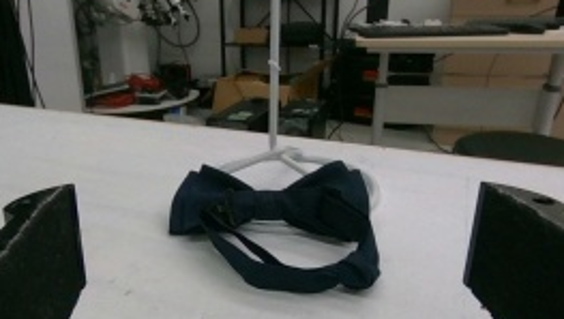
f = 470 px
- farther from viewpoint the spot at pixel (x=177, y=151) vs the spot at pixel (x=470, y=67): The spot at pixel (x=470, y=67).
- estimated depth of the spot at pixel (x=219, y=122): 168 cm.
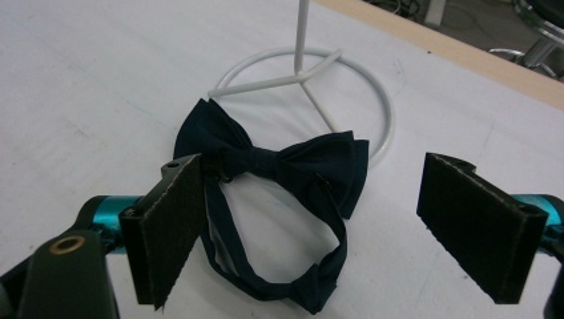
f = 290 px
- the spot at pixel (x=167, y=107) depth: 22 cm.
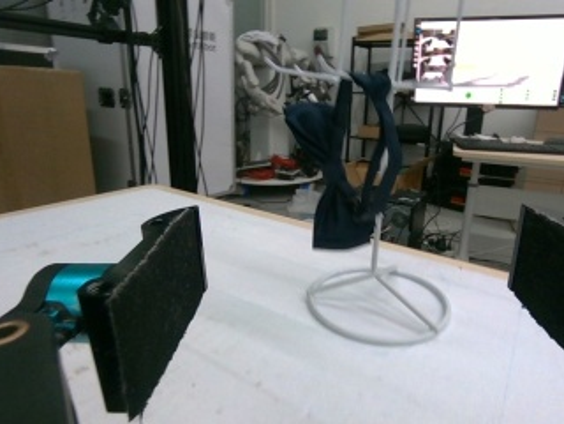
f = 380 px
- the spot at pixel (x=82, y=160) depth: 205 cm.
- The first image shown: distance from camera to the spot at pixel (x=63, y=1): 245 cm.
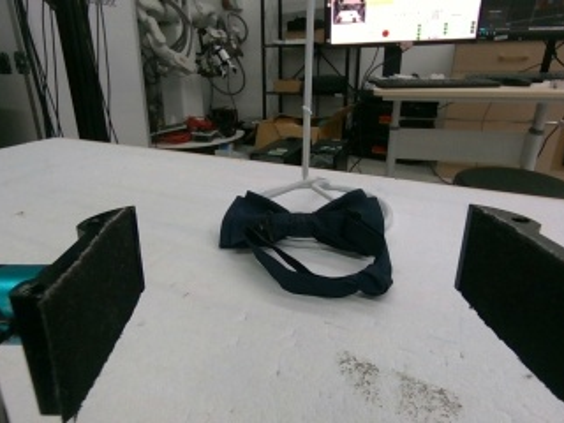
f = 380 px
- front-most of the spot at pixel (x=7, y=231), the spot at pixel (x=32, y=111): The spot at pixel (x=7, y=231).
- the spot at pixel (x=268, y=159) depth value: 166 cm.
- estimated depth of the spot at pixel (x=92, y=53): 132 cm.
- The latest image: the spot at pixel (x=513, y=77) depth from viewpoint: 148 cm.
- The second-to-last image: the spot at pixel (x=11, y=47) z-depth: 195 cm.
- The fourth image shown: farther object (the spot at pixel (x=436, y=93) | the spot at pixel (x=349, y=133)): The spot at pixel (x=349, y=133).
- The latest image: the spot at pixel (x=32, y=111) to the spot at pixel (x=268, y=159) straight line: 130 cm.
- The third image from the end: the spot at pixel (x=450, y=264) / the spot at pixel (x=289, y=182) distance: 10 cm.
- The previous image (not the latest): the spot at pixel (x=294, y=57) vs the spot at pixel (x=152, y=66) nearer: The spot at pixel (x=152, y=66).
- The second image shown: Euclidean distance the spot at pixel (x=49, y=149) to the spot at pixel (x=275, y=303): 18 cm.
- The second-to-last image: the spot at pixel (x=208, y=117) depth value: 264 cm.
